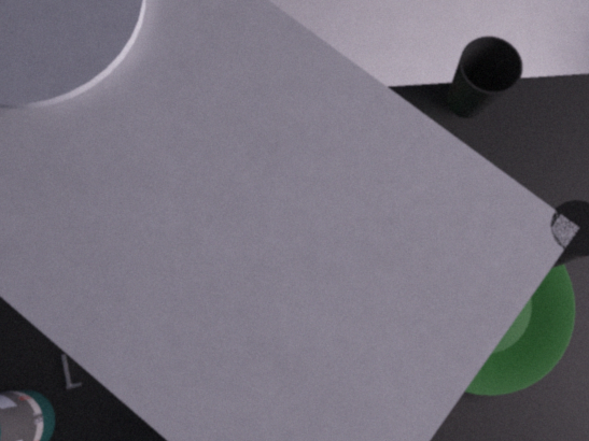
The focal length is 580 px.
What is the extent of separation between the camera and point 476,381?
2.591 feet

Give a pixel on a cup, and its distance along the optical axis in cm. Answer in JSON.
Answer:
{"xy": [486, 72], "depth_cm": 87.2}

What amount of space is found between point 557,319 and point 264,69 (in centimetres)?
72.7

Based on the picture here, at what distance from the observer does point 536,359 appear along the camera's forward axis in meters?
0.799

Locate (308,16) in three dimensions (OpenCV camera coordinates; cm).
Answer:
(4.4, -63.8, 182.7)

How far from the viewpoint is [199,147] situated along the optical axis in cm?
22.0

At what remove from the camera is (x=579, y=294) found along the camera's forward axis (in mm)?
837

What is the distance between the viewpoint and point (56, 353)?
2.631 ft

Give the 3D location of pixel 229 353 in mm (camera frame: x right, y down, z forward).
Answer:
(-23, 47, 202)

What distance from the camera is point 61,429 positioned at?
77.8 centimetres

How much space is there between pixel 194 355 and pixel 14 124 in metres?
0.111

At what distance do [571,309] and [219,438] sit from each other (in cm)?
74.5

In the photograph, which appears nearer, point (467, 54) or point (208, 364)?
point (208, 364)

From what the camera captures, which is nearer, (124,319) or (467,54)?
(124,319)

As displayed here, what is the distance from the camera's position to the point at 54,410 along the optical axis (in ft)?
2.573

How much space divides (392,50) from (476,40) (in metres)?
1.041

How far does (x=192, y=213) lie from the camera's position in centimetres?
21.4
